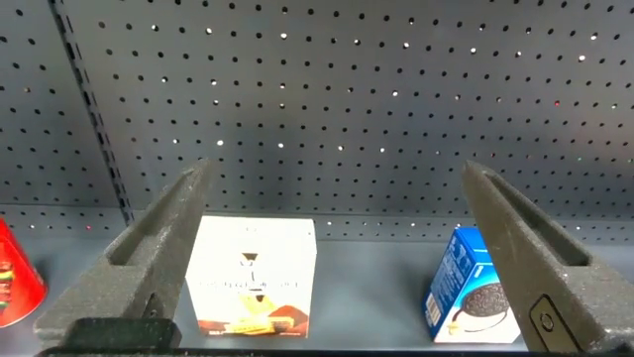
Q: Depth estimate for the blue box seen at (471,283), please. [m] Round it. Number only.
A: 0.33
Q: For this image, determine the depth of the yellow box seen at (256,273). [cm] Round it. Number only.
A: 30
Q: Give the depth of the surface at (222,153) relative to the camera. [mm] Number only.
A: 396
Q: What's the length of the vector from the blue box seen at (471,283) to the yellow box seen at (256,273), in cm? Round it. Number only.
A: 21
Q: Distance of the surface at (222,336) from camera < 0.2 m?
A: no
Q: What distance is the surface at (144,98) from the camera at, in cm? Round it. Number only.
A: 35
